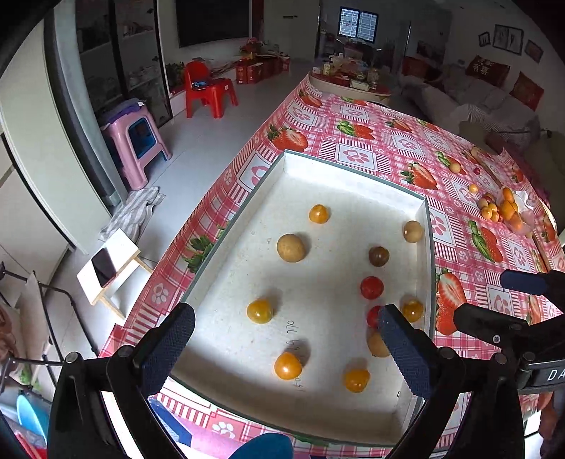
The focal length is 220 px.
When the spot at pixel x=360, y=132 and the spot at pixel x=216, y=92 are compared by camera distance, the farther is the spot at pixel x=216, y=92.
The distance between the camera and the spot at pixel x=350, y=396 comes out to 13.7 cm.
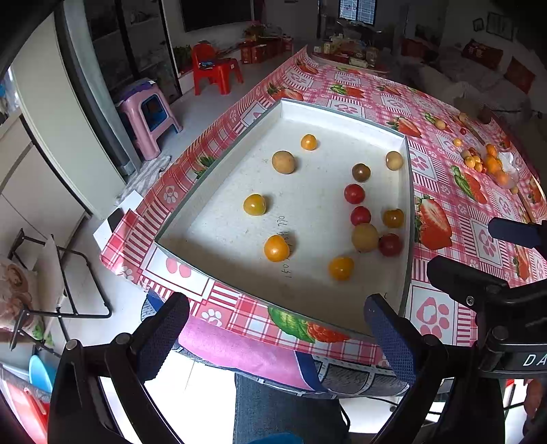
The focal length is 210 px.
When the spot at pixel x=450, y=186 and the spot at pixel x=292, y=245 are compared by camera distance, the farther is the spot at pixel x=450, y=186.
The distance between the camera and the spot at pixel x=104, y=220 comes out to 93.5 cm.
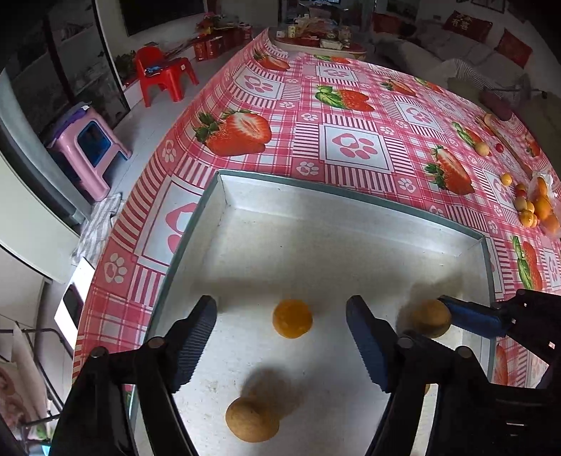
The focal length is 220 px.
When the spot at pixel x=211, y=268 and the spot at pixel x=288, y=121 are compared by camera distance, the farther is the spot at pixel x=288, y=121.
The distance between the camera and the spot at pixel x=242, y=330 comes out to 11.8 cm.
